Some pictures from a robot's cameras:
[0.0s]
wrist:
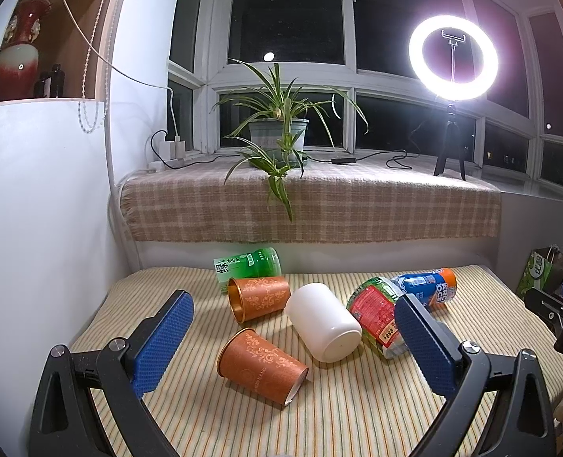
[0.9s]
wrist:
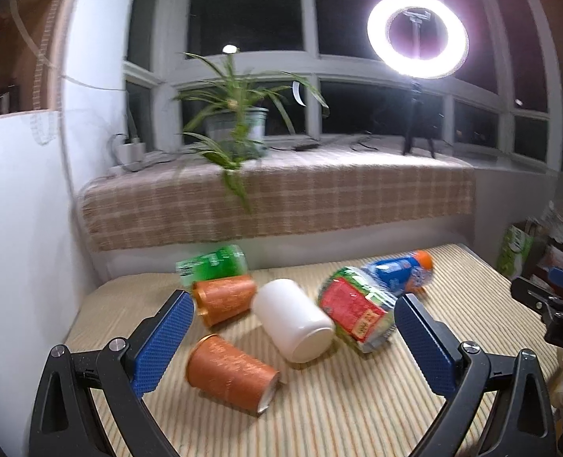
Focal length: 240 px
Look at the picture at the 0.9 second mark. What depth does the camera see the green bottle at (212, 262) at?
It's about 39.8cm away.
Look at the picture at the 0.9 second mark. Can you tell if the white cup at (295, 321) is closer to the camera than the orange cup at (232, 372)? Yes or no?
no
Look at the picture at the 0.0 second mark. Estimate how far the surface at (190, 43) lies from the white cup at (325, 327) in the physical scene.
About 126.5cm, straight-line.
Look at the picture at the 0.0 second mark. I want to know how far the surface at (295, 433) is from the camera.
It's about 18.7cm away.
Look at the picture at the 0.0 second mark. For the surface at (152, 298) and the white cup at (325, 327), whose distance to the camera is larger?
The surface at (152, 298) is more distant.
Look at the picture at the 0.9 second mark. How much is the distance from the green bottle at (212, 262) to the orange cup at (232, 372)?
I get 22.2cm.
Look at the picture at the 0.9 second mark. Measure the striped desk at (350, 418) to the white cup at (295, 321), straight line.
Somewhere around 13.0cm.
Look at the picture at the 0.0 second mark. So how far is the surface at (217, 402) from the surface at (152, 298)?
Best guess: 25.2cm.
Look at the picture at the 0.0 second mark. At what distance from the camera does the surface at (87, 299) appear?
35.5cm, roughly.
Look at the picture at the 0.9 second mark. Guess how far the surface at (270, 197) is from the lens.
About 43.9cm from the camera.
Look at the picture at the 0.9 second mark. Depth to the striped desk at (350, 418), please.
19.1cm or so.
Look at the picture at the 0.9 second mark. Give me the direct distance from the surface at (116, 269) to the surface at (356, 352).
My estimate is 51.0cm.
